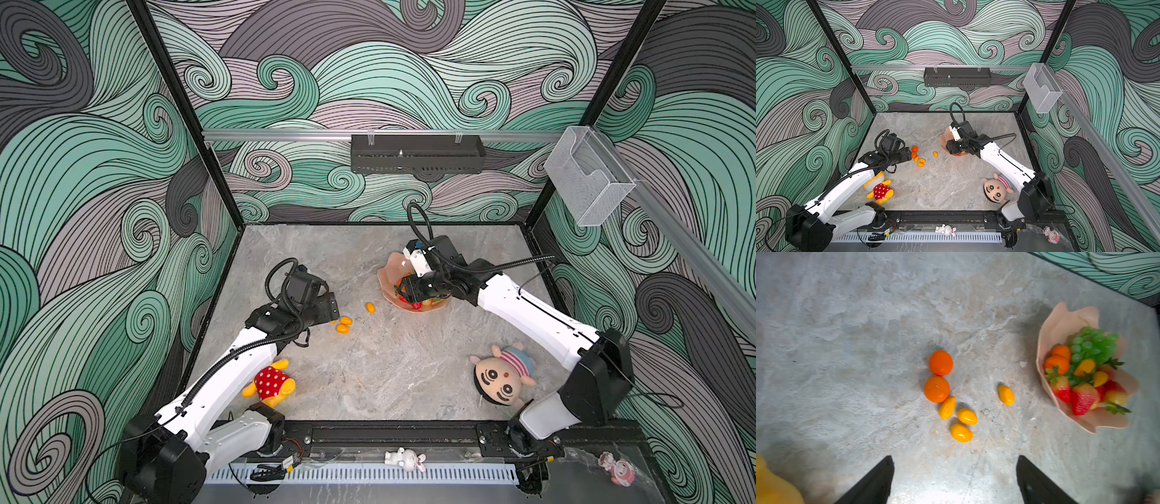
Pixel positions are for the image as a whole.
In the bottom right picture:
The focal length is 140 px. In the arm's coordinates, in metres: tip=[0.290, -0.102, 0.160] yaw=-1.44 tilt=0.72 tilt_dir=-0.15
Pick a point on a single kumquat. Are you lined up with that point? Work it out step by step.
Single kumquat: at (1007, 395)
Spot straight below the gripper: (931, 434)
Error right in the image ≈ 0.136 m
Error up in the image ≈ 0.064 m
Image right, in the arm's axes = (cos(yaw), sin(yaw)) = (cos(-1.44), sin(-1.44)) = (0.130, -0.991)
Image up, in the arm's axes = (-sin(yaw), cos(yaw)) = (0.991, 0.130)
Move = error right × image right + error up × image up = 0.136 × (0.130, -0.991) + 0.064 × (0.991, 0.130) = (0.081, -0.126) m
Goal = tip + move = (0.290, -0.102) + (0.081, -0.126) = (0.371, -0.228) m
Distance to move = √(0.081² + (-0.126)²) = 0.150 m
Lined up (within 0.02 m)? 0.150 ≥ 0.02, so no
